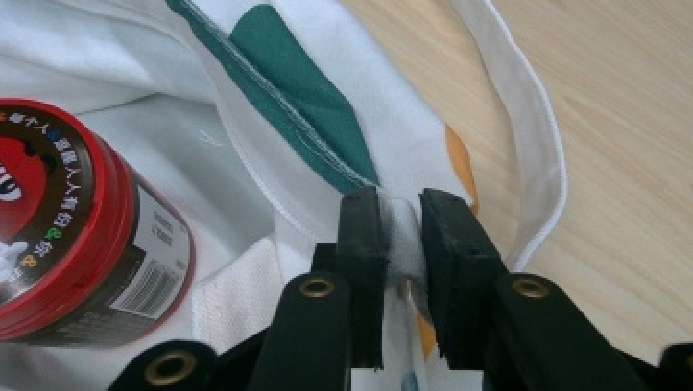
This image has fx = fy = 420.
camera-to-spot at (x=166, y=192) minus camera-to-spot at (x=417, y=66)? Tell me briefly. Depth difference is -1.2 in.
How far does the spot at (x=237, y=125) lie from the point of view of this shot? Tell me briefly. Roughly 5.6 in from the viewpoint.
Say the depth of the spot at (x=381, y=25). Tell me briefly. 9.1 in or so.
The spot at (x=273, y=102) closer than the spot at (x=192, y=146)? yes
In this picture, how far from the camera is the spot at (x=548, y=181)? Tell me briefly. Around 7.3 in.
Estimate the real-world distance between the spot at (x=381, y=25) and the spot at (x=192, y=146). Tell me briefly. roughly 4.7 in
